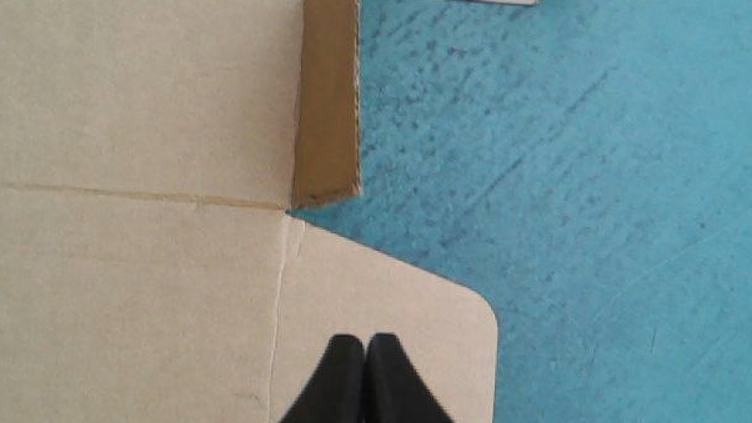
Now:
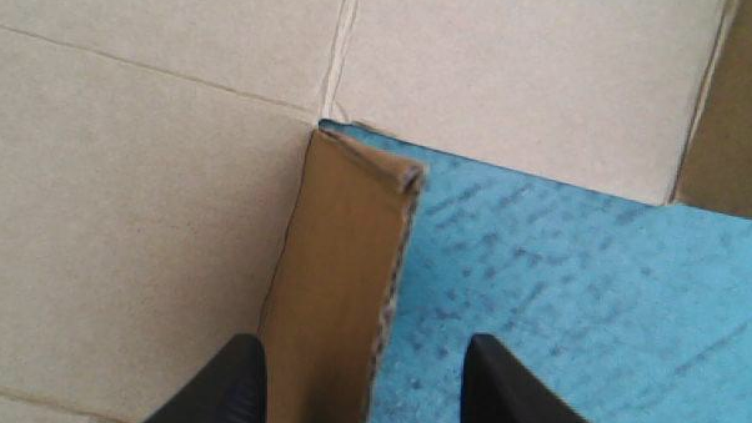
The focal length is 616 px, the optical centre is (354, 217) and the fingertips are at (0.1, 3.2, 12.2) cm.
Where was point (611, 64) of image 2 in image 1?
out of view
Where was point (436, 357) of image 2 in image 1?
[412, 129]
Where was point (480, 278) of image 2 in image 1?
[430, 72]
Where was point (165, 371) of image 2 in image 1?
[240, 164]
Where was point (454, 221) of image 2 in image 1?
[406, 38]
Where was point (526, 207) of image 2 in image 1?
[450, 20]
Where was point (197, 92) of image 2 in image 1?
out of view
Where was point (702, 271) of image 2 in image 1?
[571, 42]
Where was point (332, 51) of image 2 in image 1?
out of view
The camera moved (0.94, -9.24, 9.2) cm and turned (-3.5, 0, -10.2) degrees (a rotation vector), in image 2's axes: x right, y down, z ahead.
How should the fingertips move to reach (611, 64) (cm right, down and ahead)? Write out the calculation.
Same point in image 1: out of view, so can't triangulate
Depth: about 17.6 cm
Right of the camera = (x - centre x) * depth / focal length = (611 - 354) * 17.6 / 616 = 7.3 cm
Down from the camera = (y - centre y) * depth / focal length = (64 - 217) * 17.6 / 616 = -4.4 cm
Offset = (right, down, depth) - fingertips = (7.3, -4.4, 17.6) - (0.1, 3.2, 12.2) = (7.2, -7.6, 5.4) cm
Between the fingers? no
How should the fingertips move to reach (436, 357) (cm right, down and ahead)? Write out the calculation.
Same point in image 1: (412, 129)
Lens distortion: small
Without the rotation = (412, 129) rotated by (3.5, 0, 10.2) degrees = (431, 102)
Parallax in y = 102 - 357 = -255 px
Pixels from centre = 102 - 217 = -115 px
Depth = (focal length * move down - pixels from centre * move ahead) / parallax = (616 * (-9.24) - (-115) * 9.2) / (-255) = (-5691.84 - (-1058)) / (-255) = -4633.84 / (-255) = 18.2 cm
Right of the camera = (x - centre x) * depth / focal length = (436 - 354) * 18.2 / 616 = 2.4 cm
Down from the camera = (y - centre y) * depth / focal length = (357 - 217) * 18.2 / 616 = 4.1 cm
Offset = (right, down, depth) - fingertips = (2.4, 4.1, 18.2) - (0.1, 3.2, 12.2) = (2.3, 0.9, 6.0) cm
Between the fingers? no
